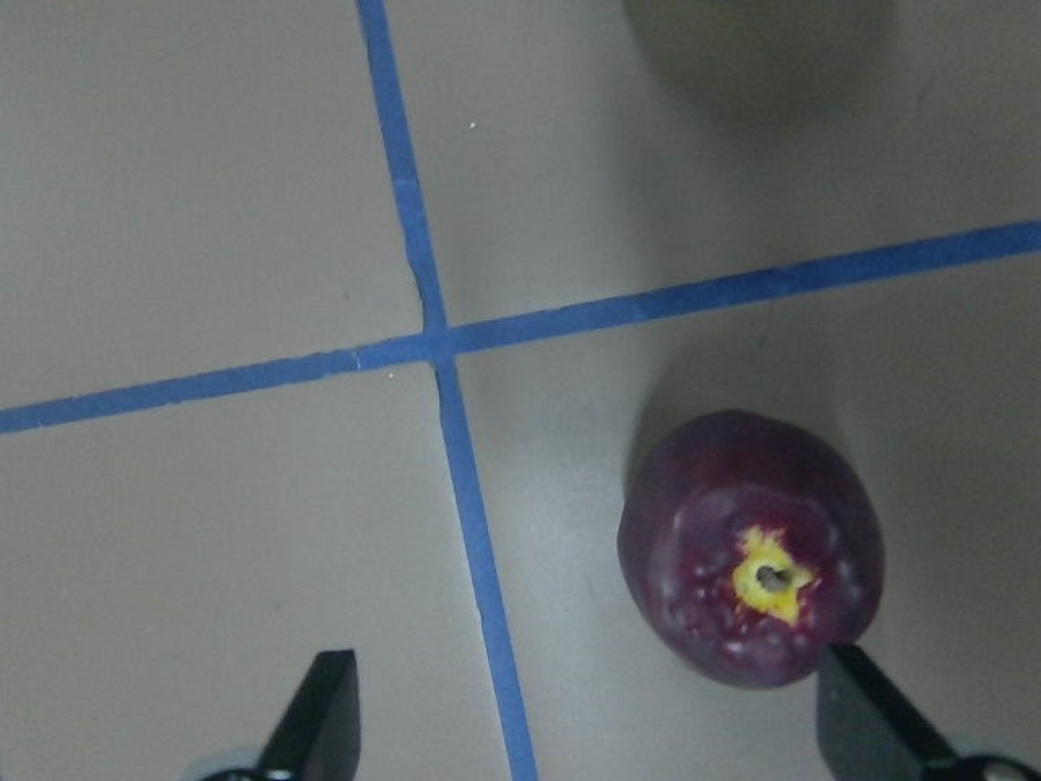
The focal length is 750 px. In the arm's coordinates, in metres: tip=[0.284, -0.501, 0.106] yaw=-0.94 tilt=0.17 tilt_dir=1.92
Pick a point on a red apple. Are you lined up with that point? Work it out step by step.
Red apple: at (750, 537)
Where the gripper would land: (613, 536)
Error right in the image ≈ 0.039 m
Error up in the image ≈ 0.017 m
Image right, in the arm's axes = (cos(yaw), sin(yaw)) = (cos(-0.94), sin(-0.94)) = (0.590, -0.808)
Image up, in the arm's axes = (-sin(yaw), cos(yaw)) = (0.808, 0.590)
Move = error right × image right + error up × image up = 0.039 × (0.590, -0.808) + 0.017 × (0.808, 0.590) = (0.037, -0.021) m
New position = tip + move = (0.284, -0.501) + (0.037, -0.021) = (0.321, -0.522) m
Distance to move = √(0.037² + (-0.021)²) = 0.043 m
Lined up (within 0.02 m)? 0.043 ≥ 0.02, so no
